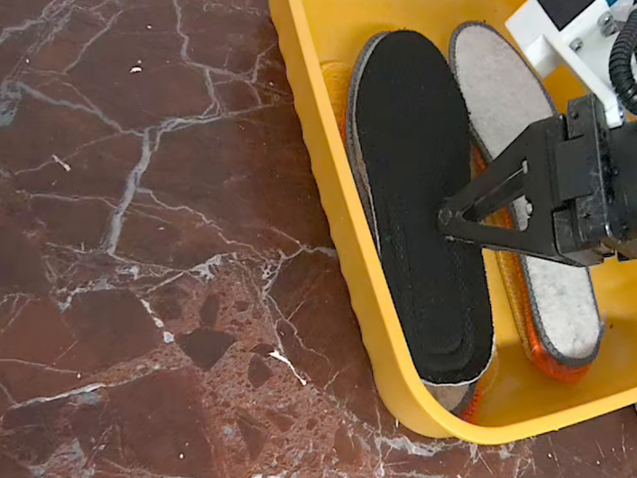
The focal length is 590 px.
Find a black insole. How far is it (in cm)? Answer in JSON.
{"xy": [405, 117], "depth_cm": 38.9}
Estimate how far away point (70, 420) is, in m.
0.296
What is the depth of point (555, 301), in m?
0.400
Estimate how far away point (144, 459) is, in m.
0.304
